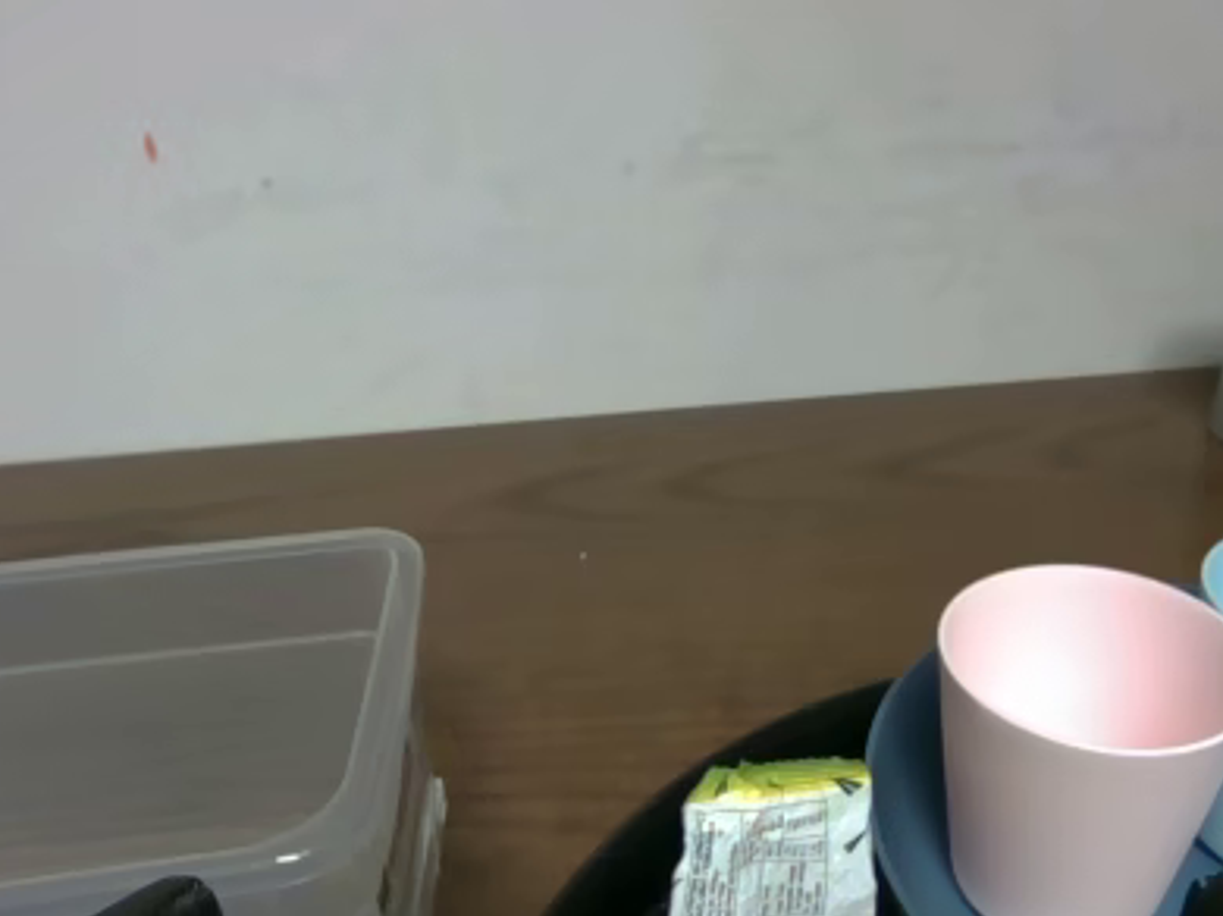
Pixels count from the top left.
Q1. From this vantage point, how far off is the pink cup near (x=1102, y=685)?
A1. About 11.2 inches from the camera.

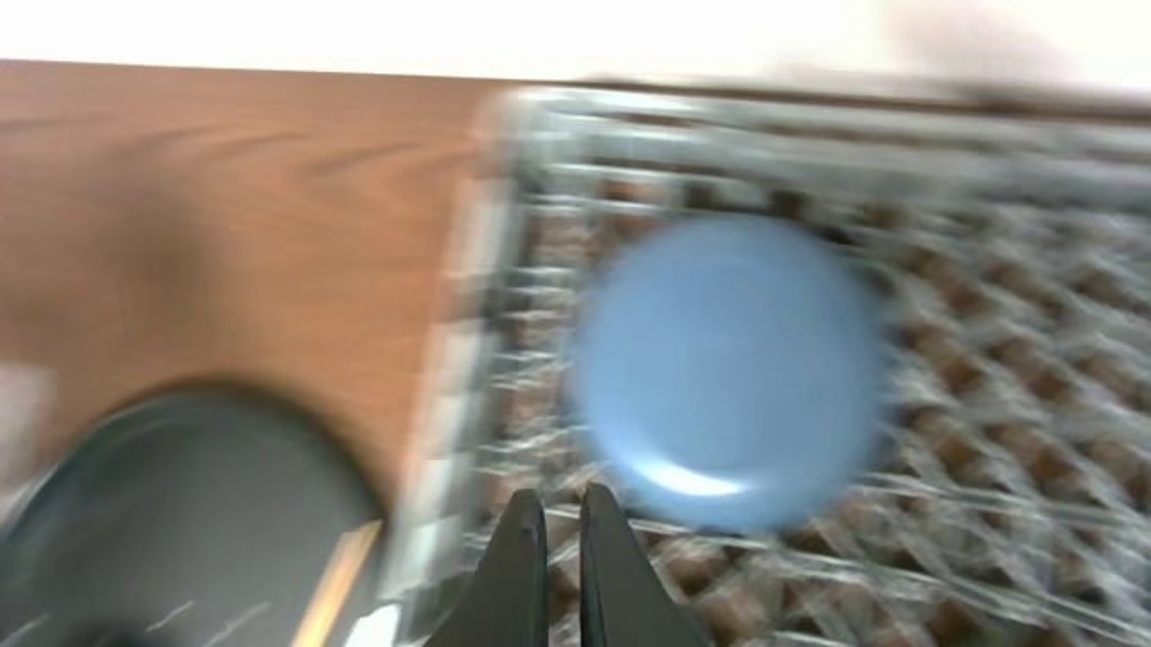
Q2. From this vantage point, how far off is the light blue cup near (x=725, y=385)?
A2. About 12.6 inches from the camera.

